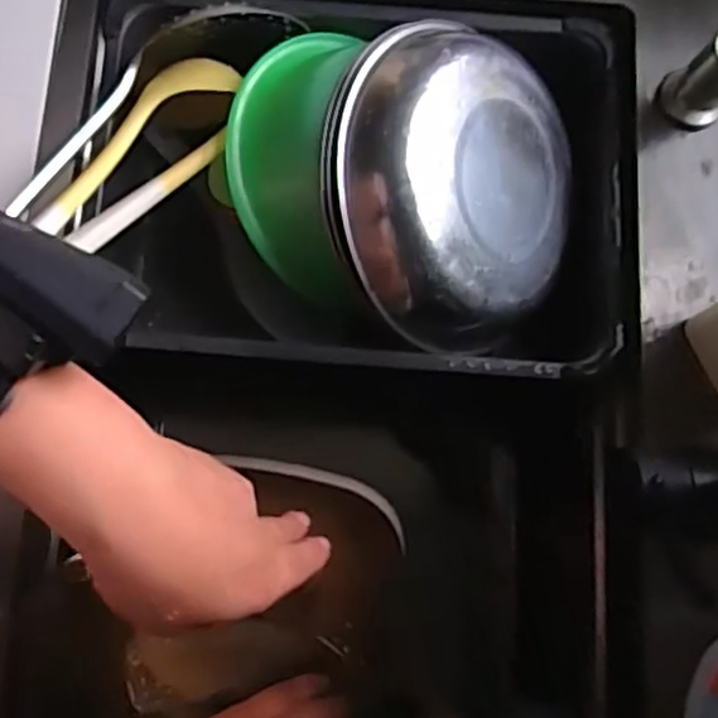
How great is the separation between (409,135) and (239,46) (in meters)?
0.171

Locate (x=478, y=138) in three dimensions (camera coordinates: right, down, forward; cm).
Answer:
(7.1, -13.3, 48.8)

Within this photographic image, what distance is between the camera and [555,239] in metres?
0.544

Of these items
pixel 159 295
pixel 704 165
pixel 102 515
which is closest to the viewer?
pixel 102 515

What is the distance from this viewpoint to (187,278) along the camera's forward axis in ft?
2.242

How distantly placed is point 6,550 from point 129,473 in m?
0.238

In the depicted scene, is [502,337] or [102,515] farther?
[502,337]

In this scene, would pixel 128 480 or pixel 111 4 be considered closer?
pixel 128 480

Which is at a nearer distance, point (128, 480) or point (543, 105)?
point (128, 480)

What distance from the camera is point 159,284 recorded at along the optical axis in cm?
63.0

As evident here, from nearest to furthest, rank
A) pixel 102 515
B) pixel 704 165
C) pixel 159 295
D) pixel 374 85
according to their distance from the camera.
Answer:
pixel 102 515, pixel 374 85, pixel 704 165, pixel 159 295

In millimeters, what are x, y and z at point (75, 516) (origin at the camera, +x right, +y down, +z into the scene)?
(-107, 59, 294)

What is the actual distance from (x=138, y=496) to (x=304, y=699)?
0.935 feet

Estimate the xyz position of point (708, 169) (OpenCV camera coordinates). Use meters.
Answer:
(0.221, -0.120, 0.528)

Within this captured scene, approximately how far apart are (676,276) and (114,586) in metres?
0.381

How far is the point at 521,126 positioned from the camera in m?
0.520

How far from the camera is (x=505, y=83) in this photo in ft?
1.646

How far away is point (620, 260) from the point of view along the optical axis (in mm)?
543

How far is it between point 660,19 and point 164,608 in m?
0.498

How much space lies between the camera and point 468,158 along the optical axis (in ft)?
1.579

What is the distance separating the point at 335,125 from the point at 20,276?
0.823 feet

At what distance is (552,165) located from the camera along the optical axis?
54.2cm

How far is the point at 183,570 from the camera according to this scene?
1.042 ft
